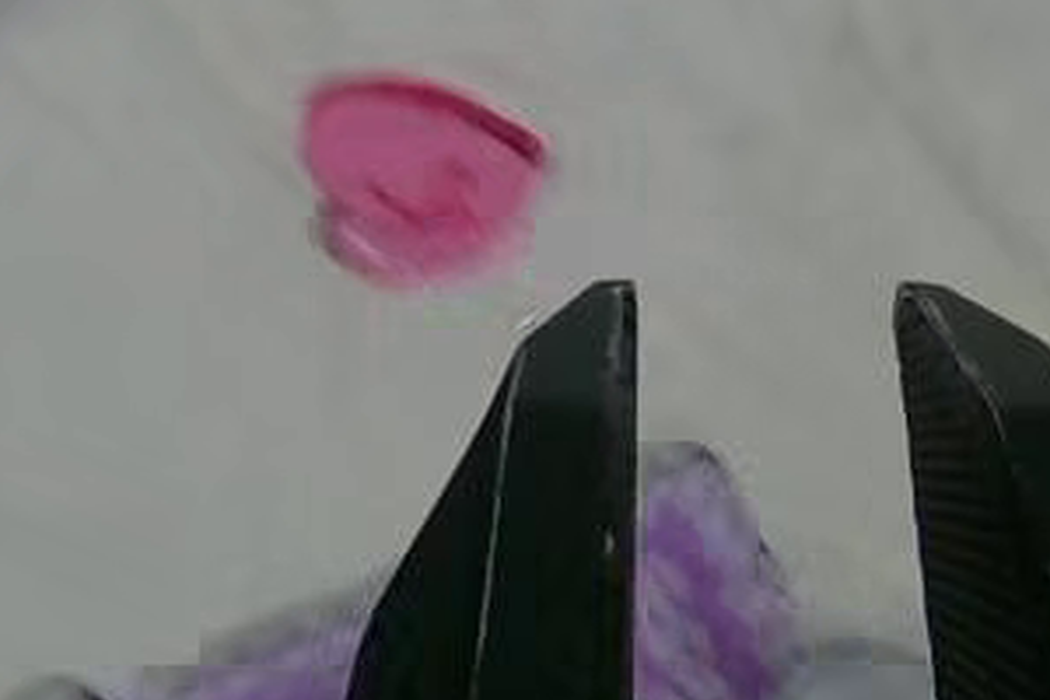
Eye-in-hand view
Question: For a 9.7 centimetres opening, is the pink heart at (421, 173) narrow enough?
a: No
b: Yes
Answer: b

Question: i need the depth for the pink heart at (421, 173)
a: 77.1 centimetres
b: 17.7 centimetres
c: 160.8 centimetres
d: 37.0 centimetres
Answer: d

